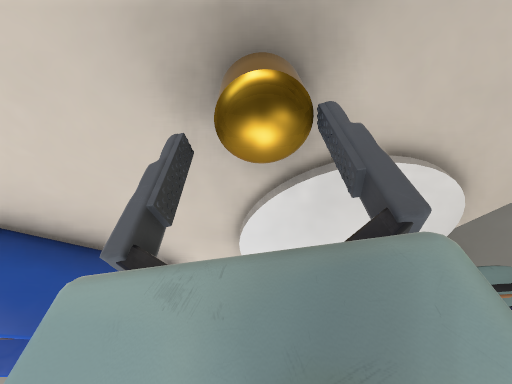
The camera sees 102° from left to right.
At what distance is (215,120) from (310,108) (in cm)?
5.4

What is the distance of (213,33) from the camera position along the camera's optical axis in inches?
4.67

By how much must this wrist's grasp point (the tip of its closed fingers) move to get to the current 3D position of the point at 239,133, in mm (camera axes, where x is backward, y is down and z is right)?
(7, 4, -7)

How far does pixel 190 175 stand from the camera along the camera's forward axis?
194 millimetres

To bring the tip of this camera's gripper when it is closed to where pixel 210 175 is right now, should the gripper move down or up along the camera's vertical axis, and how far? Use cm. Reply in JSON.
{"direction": "down", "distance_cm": 2.3}

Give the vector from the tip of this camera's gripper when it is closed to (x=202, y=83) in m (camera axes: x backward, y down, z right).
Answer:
(-0.008, -0.033, -0.032)

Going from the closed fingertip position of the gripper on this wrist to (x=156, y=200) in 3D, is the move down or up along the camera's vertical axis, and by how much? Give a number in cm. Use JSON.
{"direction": "down", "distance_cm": 4.2}

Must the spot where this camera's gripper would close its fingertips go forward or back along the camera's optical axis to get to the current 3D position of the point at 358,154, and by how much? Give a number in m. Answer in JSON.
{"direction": "back", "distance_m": 0.048}

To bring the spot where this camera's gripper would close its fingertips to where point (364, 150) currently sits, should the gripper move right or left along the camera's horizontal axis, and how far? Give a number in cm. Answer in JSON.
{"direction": "right", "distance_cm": 4.6}

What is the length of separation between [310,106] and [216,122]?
2.11 inches

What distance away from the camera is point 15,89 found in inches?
5.36

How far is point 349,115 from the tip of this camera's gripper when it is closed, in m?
0.081

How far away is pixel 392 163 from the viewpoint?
0.244ft

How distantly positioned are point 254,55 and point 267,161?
0.062m

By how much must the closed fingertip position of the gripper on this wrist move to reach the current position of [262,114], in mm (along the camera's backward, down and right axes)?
(15, -4, 7)

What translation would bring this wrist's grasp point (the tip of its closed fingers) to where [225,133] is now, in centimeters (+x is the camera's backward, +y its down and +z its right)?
(0.7, 0.4, -1.5)

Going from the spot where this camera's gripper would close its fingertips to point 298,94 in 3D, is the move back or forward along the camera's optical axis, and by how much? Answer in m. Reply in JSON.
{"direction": "back", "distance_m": 0.021}

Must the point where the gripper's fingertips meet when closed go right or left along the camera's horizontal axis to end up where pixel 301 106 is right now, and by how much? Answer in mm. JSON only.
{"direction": "right", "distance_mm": 27}

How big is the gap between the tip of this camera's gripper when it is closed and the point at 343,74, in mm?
72

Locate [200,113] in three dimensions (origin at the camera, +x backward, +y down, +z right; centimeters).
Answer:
(-15.2, -5.7, -4.0)
